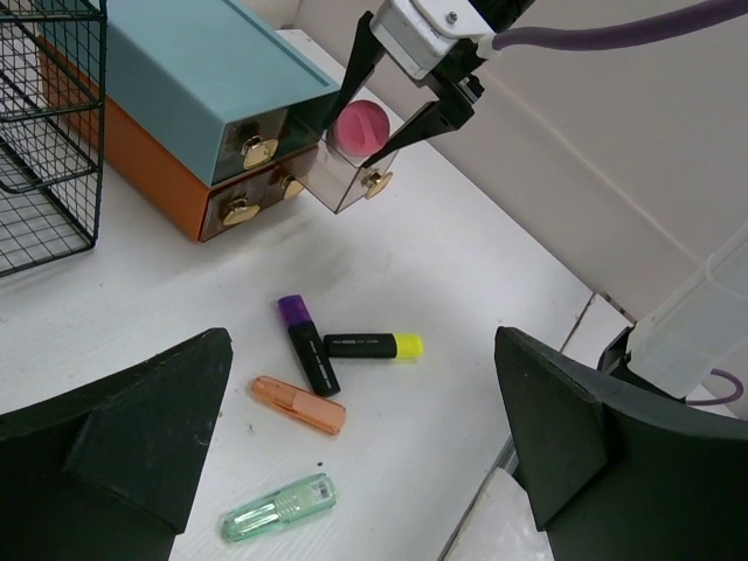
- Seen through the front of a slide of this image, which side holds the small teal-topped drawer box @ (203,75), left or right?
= left
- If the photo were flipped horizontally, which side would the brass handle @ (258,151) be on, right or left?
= right
